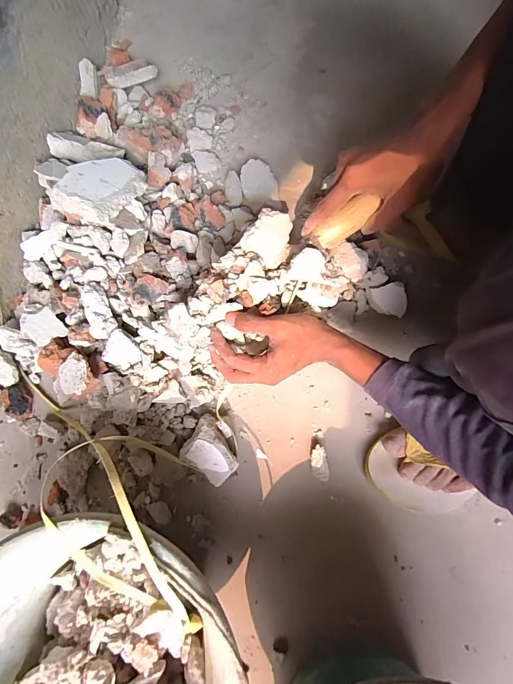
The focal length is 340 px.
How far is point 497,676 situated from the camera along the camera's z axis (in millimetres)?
429

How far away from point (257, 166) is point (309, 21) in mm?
361

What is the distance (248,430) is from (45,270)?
382mm

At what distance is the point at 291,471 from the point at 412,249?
35.9 centimetres

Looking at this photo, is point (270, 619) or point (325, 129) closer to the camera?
point (270, 619)

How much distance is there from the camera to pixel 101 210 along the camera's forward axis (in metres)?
0.391

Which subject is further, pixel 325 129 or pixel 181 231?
pixel 325 129

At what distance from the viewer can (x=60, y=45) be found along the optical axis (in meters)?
0.467

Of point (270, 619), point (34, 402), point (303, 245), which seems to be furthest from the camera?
point (34, 402)

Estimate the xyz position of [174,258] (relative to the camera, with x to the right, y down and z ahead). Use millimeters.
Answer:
(-111, -115, 441)

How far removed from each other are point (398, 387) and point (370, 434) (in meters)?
0.156

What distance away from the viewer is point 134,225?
1.460 ft

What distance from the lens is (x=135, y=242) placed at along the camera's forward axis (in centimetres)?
45.0

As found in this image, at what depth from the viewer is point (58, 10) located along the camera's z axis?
1.472 feet

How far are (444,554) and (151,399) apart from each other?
0.400 m

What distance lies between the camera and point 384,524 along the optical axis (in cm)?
46.3

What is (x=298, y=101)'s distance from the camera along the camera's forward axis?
56.9 cm

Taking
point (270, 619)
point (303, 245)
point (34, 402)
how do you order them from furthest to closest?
point (34, 402) → point (270, 619) → point (303, 245)

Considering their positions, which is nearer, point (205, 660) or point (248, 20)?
point (205, 660)

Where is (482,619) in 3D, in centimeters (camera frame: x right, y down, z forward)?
(24.9, 30.4, 44.2)

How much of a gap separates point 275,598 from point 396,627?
135 millimetres

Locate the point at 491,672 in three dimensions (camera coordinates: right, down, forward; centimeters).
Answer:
(24.8, 34.8, 43.0)

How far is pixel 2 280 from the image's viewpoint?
1.515 ft
